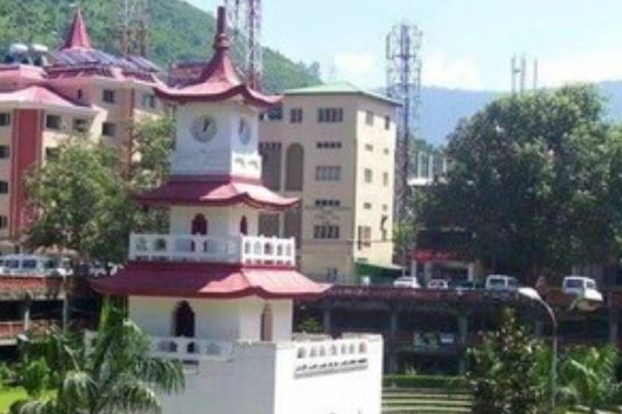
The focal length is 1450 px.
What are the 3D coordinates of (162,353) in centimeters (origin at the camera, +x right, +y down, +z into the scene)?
(-416, 411, 4066)

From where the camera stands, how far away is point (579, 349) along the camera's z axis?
61.9m

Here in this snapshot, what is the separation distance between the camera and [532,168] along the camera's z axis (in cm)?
7584

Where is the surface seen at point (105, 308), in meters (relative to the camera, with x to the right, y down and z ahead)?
(-4.87, 2.41, 34.22)

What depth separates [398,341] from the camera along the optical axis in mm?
73966

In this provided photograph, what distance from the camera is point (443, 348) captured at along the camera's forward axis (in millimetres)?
72727

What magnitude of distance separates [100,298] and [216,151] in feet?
105

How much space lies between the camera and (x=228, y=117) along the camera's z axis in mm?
43774

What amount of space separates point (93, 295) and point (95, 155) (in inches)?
305

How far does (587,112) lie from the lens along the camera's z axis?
78703mm

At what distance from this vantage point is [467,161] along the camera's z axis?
78686mm

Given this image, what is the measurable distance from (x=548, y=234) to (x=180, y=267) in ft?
121

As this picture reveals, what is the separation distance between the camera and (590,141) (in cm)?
7645

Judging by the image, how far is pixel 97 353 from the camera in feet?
110

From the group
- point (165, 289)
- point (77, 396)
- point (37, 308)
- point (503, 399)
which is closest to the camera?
point (503, 399)

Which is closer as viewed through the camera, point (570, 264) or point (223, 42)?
point (223, 42)

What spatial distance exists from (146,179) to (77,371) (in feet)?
125

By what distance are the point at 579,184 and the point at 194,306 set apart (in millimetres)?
37094

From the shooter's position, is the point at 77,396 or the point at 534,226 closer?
the point at 77,396

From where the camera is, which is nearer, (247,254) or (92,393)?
(92,393)

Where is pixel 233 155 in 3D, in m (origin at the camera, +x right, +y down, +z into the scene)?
(-2.34, -1.54, 43.93)

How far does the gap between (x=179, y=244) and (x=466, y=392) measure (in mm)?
25061

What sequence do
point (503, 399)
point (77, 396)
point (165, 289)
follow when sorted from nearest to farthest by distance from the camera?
point (503, 399), point (77, 396), point (165, 289)
